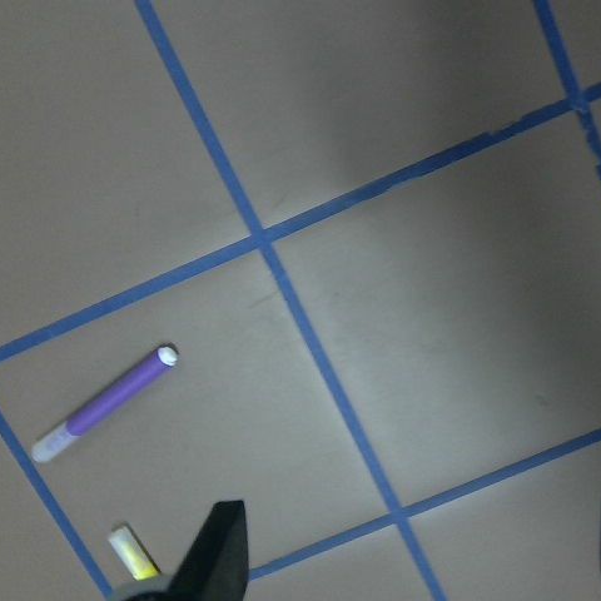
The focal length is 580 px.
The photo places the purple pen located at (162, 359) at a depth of 41.4 cm.
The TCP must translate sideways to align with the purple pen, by 16.6 cm to the left.
